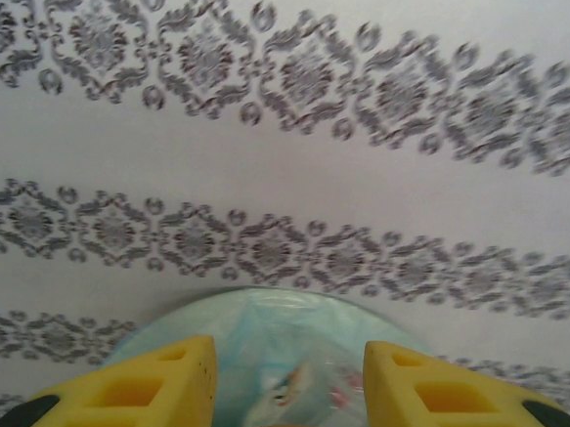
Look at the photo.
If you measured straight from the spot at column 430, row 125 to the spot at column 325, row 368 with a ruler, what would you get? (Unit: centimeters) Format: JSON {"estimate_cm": 21.8}
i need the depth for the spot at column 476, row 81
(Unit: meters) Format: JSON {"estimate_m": 0.233}
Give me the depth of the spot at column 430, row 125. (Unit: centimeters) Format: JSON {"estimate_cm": 24.8}
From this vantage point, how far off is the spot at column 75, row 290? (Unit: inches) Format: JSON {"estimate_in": 12.6}
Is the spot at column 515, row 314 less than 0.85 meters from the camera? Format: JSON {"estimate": true}
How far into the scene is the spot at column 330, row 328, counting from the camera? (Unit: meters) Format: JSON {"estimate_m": 0.322}
